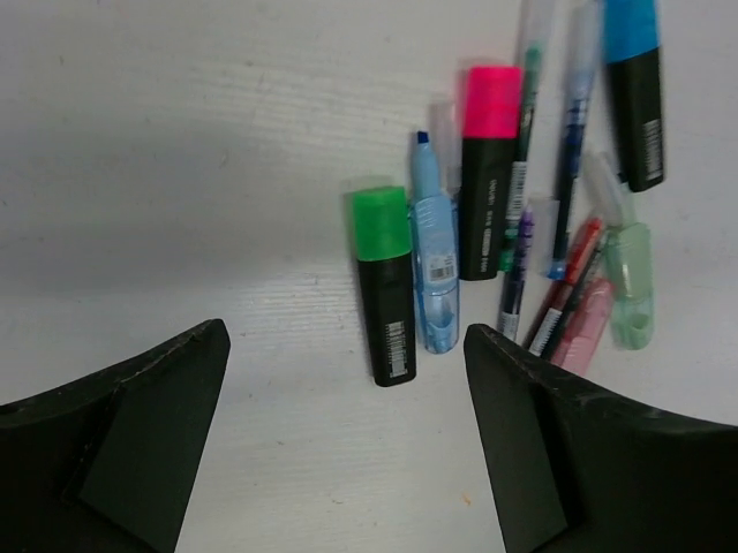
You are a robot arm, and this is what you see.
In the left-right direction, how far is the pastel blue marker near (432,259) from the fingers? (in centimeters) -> 4.1 centimeters to the right
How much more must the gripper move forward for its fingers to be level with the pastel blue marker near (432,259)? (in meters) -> 0.071 meters
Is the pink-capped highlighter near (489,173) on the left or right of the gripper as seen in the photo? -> right
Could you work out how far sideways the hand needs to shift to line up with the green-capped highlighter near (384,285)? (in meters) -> 0.017 meters to the right
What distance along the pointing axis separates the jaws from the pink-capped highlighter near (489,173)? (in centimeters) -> 10.1 centimeters
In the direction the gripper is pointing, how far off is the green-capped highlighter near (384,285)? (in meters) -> 0.058 meters
